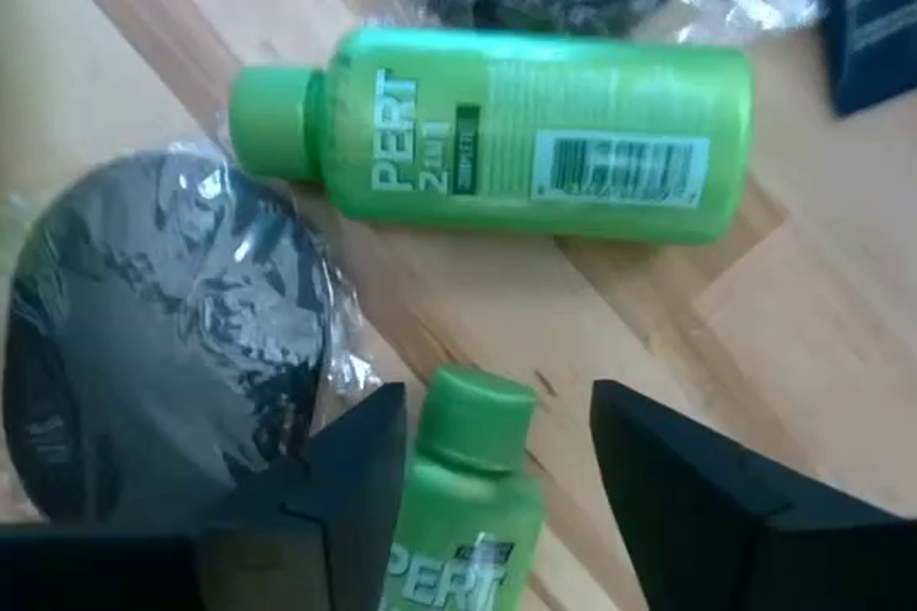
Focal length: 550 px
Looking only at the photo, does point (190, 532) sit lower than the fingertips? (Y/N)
Y.
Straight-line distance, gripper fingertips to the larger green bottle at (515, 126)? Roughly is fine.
Approx. 5 cm.
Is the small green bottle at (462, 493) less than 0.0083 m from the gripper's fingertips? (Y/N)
N.
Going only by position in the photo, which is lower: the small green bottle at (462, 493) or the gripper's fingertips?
The small green bottle at (462, 493).
